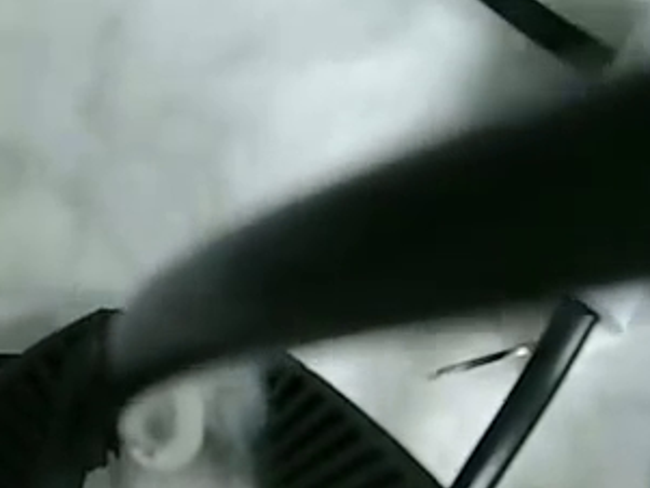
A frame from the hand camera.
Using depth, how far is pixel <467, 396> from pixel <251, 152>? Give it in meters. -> approx. 0.049 meters
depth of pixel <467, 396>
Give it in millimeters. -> approx. 148 millimeters
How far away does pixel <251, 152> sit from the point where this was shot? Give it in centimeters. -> approx. 14.8 centimeters
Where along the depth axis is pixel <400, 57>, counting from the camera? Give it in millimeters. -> approx. 153 millimeters
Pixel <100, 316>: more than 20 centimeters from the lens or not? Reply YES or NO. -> NO
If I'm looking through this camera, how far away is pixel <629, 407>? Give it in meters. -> approx. 0.151 meters
